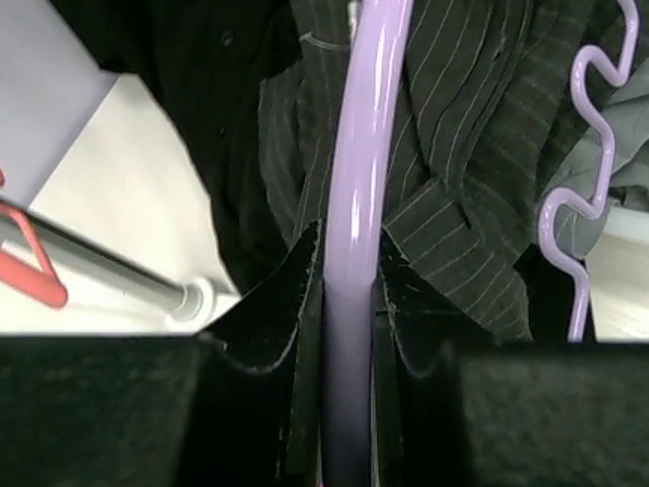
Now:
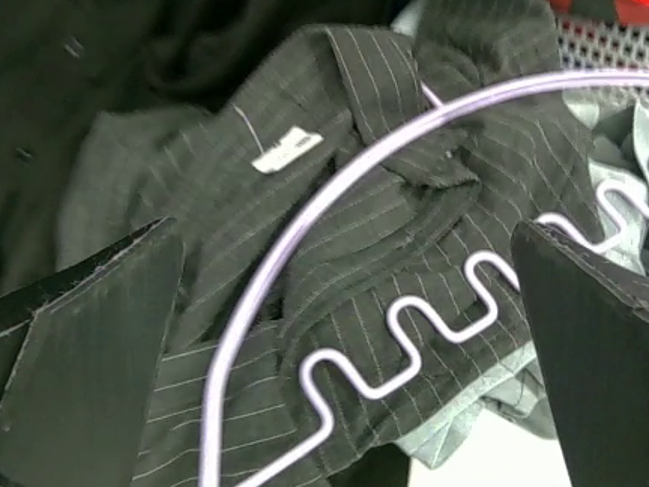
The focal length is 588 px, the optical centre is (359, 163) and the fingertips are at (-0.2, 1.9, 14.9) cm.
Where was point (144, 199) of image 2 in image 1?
[300, 120]
